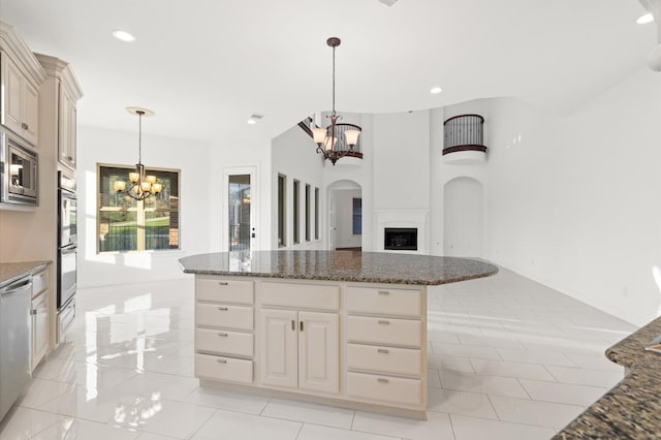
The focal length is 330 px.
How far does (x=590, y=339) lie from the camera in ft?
11.1

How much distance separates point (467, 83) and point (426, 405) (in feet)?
11.1

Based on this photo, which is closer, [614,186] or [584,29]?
[584,29]

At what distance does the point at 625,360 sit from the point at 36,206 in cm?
383

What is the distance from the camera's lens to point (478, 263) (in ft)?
8.34

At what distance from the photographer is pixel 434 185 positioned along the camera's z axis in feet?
32.0

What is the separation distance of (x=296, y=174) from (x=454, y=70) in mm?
4769

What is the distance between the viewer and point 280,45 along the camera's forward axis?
120 inches

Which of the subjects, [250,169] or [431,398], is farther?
[250,169]

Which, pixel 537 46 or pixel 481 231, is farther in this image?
pixel 481 231

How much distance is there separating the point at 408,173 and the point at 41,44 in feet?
26.8

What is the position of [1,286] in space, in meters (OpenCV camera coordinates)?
(-1.90, 0.38, 1.91)

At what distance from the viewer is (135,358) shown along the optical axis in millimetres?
2951

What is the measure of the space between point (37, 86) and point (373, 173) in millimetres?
8017

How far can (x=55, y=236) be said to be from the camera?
2.91 m

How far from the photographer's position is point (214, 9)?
252 cm

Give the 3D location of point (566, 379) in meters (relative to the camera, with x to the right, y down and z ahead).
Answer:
(1.81, 1.23, 2.54)

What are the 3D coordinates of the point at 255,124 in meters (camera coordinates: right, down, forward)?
(-1.25, -1.59, 5.52)

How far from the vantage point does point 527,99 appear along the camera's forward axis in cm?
438

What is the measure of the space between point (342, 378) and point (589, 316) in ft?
12.2

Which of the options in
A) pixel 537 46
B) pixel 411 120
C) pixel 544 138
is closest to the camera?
pixel 537 46

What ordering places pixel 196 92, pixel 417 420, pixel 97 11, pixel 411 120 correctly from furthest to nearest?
1. pixel 411 120
2. pixel 196 92
3. pixel 97 11
4. pixel 417 420

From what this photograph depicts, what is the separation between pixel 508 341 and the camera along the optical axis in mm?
3340
